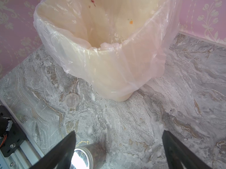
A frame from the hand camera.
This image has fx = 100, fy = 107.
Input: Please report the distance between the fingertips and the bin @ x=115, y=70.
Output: Approx. 73 mm.
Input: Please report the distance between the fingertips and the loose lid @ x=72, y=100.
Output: Approx. 340 mm.
